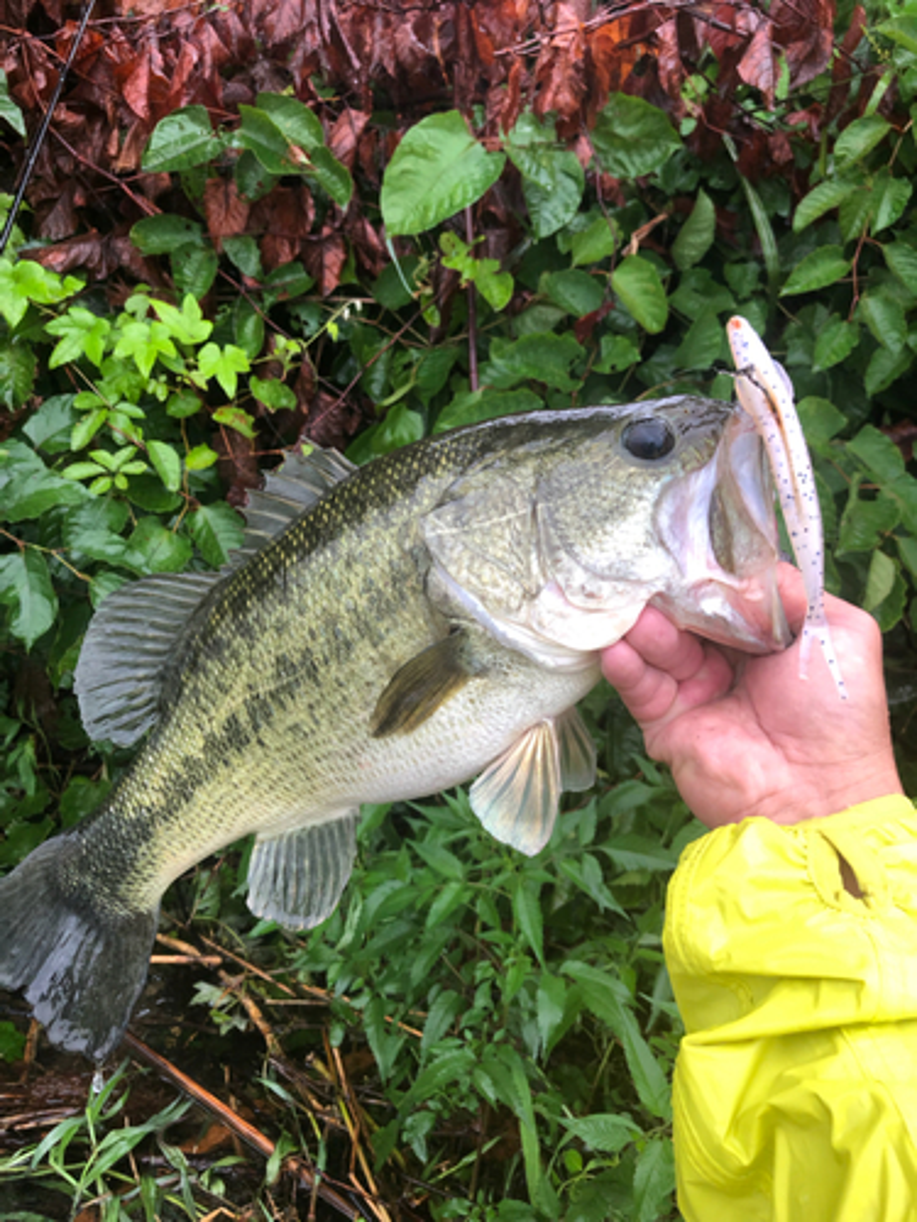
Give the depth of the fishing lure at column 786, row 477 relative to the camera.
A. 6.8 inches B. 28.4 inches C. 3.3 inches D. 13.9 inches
D.
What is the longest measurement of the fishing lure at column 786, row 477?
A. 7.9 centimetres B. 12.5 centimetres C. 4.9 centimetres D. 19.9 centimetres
B.
